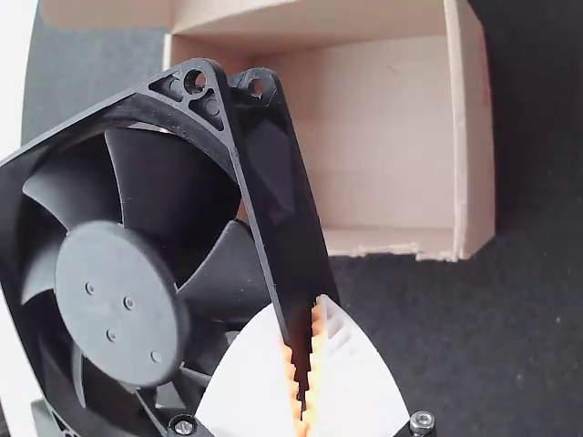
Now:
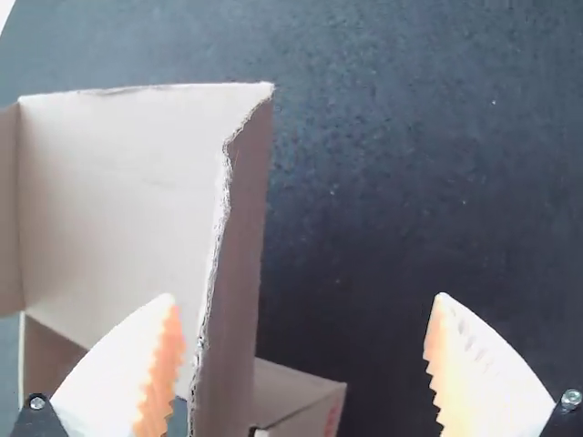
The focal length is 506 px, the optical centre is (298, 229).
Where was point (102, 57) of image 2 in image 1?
out of view
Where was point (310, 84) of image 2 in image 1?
out of view
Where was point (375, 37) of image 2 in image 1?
out of view
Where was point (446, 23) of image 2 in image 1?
out of view
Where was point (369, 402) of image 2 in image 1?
[511, 38]
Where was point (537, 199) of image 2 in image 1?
out of view
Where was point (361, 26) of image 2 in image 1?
out of view
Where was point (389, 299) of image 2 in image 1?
out of view
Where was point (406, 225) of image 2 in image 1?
out of view
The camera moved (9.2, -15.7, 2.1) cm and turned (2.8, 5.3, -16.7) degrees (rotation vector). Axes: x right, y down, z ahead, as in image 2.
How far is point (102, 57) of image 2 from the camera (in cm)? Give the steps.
Same point in image 1: out of view, so can't triangulate
Estimated depth ≈ 37.6 cm
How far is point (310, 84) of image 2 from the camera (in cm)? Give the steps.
Same point in image 1: out of view, so can't triangulate
Estimated depth ≈ 28.8 cm
